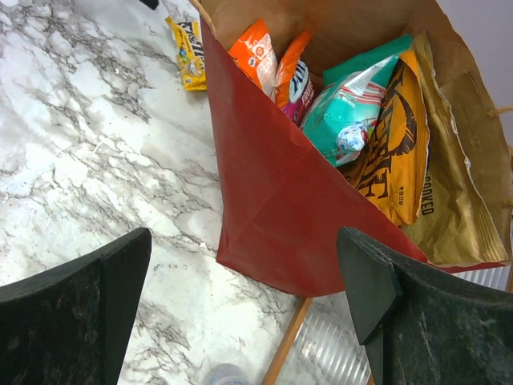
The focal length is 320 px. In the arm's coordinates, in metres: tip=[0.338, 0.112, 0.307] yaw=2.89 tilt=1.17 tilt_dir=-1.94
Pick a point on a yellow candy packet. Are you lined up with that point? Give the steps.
Yellow candy packet: at (186, 31)
Going straight down, the gripper lands at: (192, 265)
Error right in the picture ≈ -0.026 m
Error up in the picture ≈ 0.337 m
Picture right, in the arm's axes = (cos(yaw), sin(yaw)) = (cos(2.89), sin(2.89)) = (-0.969, 0.249)
Picture up, in the arm's axes = (-sin(yaw), cos(yaw)) = (-0.249, -0.969)
Move = error right × picture right + error up × picture up = -0.026 × (-0.969, 0.249) + 0.337 × (-0.249, -0.969) = (-0.059, -0.333) m
New position = tip + move = (0.338, 0.112) + (-0.059, -0.333) = (0.279, -0.221) m
Distance to move = √((-0.059)² + (-0.333)²) = 0.338 m
Lined up (within 0.02 m)? 0.338 ≥ 0.02, so no
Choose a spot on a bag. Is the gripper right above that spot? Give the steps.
Bag: at (287, 200)
Going straight down, the gripper lands at: (192, 265)
Error right in the picture ≈ 0.060 m
Error up in the picture ≈ 0.043 m
Picture right, in the arm's axes = (cos(yaw), sin(yaw)) = (cos(2.89), sin(2.89)) = (-0.969, 0.249)
Picture up, in the arm's axes = (-sin(yaw), cos(yaw)) = (-0.249, -0.969)
Move = error right × picture right + error up × picture up = 0.060 × (-0.969, 0.249) + 0.043 × (-0.249, -0.969) = (-0.069, -0.027) m
New position = tip + move = (0.338, 0.112) + (-0.069, -0.027) = (0.269, 0.085) m
Distance to move = √((-0.069)² + (-0.027)²) = 0.074 m
Lined up (within 0.02 m)? 0.074 ≥ 0.02, so no
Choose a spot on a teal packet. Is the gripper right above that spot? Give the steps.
Teal packet: at (339, 123)
Going straight down, the gripper lands at: (192, 265)
Error right in the picture ≈ 0.119 m
Error up in the picture ≈ 0.124 m
Picture right, in the arm's axes = (cos(yaw), sin(yaw)) = (cos(2.89), sin(2.89)) = (-0.969, 0.249)
Picture up, in the arm's axes = (-sin(yaw), cos(yaw)) = (-0.249, -0.969)
Move = error right × picture right + error up × picture up = 0.119 × (-0.969, 0.249) + 0.124 × (-0.249, -0.969) = (-0.146, -0.091) m
New position = tip + move = (0.338, 0.112) + (-0.146, -0.091) = (0.192, 0.021) m
Distance to move = √((-0.146)² + (-0.091)²) = 0.172 m
Lined up (within 0.02 m)? 0.172 ≥ 0.02, so no
